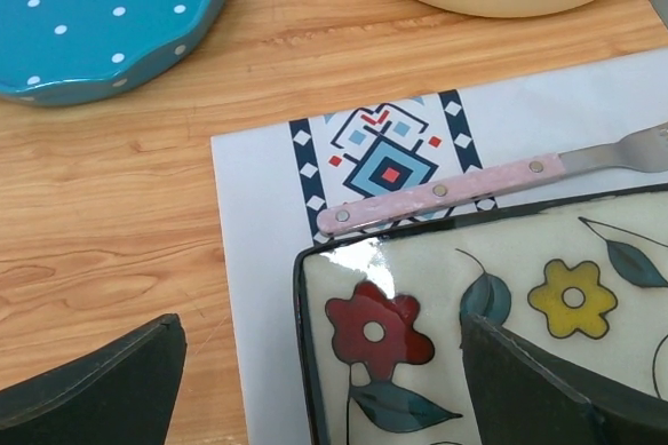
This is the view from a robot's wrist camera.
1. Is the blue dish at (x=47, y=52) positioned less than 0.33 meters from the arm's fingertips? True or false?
true
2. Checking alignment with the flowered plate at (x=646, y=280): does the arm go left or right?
Right, as far as I can tell.
